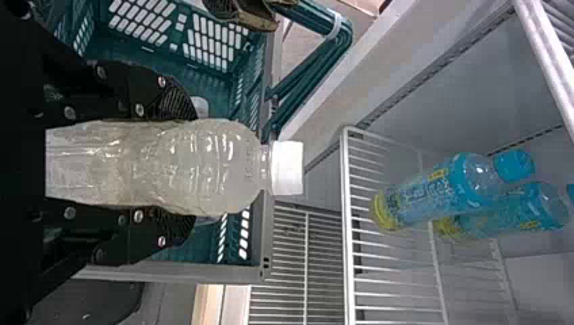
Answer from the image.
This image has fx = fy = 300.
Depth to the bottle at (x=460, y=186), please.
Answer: 318 mm.
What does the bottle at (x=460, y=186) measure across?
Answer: 61 mm.
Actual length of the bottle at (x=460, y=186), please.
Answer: 201 mm.
